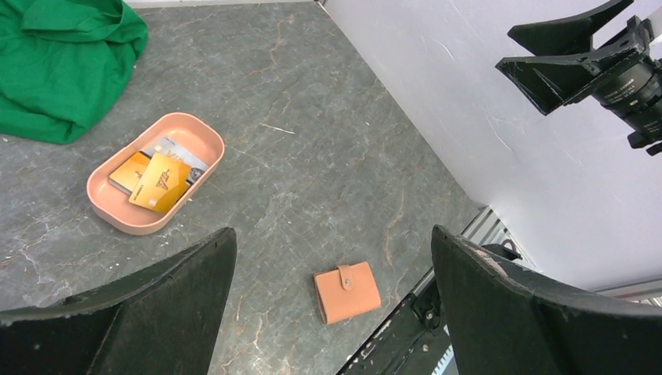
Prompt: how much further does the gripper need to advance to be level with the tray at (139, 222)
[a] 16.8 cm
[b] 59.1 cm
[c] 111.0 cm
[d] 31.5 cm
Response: a

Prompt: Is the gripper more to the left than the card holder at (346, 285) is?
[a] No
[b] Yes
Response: b

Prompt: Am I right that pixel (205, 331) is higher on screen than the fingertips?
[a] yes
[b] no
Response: b

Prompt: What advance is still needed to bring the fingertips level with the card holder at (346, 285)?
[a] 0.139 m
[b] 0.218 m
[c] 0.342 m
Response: a

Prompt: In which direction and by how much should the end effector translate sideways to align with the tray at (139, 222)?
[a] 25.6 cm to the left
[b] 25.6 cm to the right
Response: a

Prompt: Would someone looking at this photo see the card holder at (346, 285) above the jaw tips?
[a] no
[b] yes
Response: a

